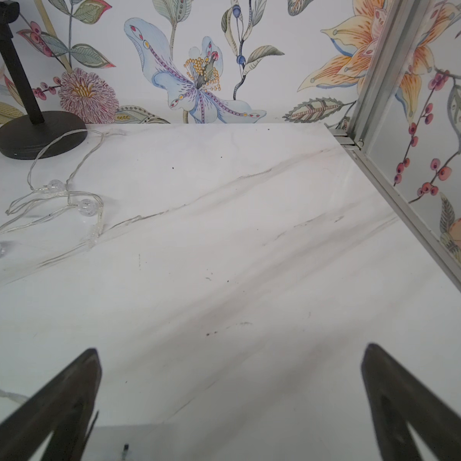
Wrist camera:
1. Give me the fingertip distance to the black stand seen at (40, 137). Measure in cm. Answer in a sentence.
From the end effector fingertips to the black stand seen at (40, 137) it is 37.9 cm.
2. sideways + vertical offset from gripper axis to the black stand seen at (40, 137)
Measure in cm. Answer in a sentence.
In gripper coordinates, pointing the fingers straight at the black stand seen at (40, 137) calls for a shift of 24.9 cm to the left and 2.8 cm up.
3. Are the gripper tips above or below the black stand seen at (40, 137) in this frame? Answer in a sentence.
In the frame, the gripper tips are below the black stand seen at (40, 137).
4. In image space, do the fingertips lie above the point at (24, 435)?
Yes.
